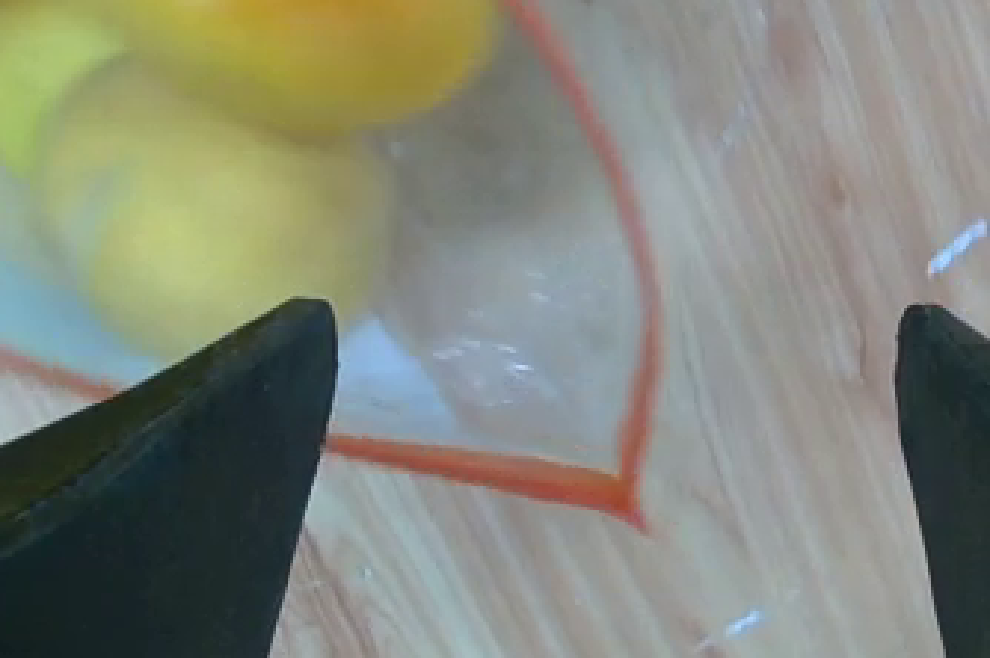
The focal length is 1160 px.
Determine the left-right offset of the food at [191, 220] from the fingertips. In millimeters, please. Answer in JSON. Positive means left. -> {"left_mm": 71}
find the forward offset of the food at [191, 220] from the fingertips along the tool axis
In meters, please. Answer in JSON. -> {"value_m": 0.037}
